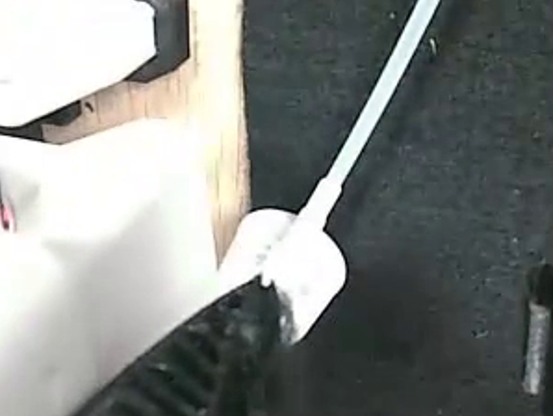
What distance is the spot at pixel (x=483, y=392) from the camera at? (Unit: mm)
The depth is 179 mm.

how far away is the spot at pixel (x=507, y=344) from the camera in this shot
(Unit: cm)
Approximately 17.1 cm.

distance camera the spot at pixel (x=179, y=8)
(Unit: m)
0.156 m, roughly.

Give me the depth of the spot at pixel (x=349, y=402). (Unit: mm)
The spot at pixel (x=349, y=402) sits about 190 mm away.

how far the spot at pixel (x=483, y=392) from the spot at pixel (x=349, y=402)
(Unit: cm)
It comes to 3.0 cm.

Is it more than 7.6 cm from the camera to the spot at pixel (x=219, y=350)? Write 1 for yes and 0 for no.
1

